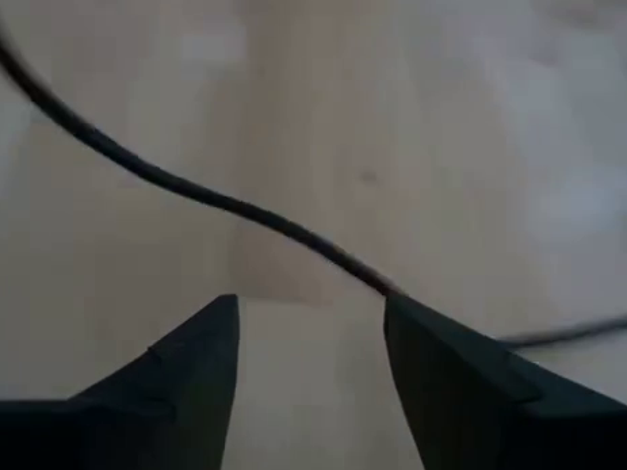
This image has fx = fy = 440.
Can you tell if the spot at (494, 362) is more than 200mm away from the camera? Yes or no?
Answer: No
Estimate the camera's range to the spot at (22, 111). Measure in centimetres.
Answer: It's about 16.8cm away.
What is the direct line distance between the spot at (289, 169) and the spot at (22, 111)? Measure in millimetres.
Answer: I'd say 111mm.
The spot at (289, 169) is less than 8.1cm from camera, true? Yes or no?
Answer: No
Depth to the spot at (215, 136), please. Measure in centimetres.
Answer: Estimated at 18.4cm.
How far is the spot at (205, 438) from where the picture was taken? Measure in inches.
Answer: Maybe 3.0in.
